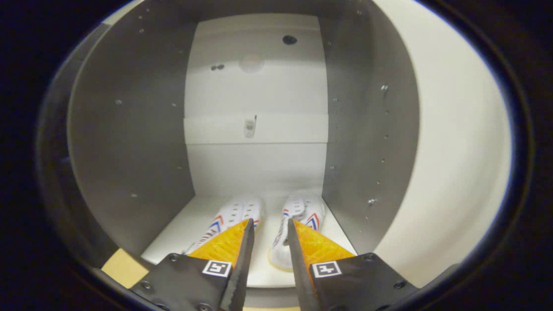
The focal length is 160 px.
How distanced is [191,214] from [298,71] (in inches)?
15.88

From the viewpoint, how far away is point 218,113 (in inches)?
12.54

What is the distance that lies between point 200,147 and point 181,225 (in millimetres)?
199

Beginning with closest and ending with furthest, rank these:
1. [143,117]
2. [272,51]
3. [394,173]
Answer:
[394,173]
[143,117]
[272,51]

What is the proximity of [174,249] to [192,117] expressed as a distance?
305mm

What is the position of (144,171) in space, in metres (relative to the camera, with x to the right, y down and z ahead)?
(-0.224, 0.031, 0.208)

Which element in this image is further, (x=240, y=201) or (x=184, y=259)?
(x=240, y=201)

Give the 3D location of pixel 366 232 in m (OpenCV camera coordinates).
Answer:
(0.109, 0.107, 0.155)

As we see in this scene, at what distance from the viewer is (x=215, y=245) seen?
9.1 cm

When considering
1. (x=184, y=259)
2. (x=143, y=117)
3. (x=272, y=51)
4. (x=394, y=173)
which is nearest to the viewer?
(x=184, y=259)

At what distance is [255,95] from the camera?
30.8 centimetres

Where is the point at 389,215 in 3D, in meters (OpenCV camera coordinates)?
(0.107, 0.066, 0.117)

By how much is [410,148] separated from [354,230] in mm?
155

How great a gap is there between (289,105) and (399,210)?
281mm

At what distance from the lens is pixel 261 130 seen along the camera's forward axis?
32.7 centimetres

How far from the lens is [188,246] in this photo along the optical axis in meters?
0.19

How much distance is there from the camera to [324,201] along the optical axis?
0.34 meters

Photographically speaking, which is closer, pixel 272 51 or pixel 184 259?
pixel 184 259

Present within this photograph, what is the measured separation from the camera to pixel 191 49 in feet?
0.92

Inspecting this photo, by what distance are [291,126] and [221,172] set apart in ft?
0.64

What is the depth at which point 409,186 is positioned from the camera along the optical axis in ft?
0.32

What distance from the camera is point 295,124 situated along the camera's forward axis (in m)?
0.32
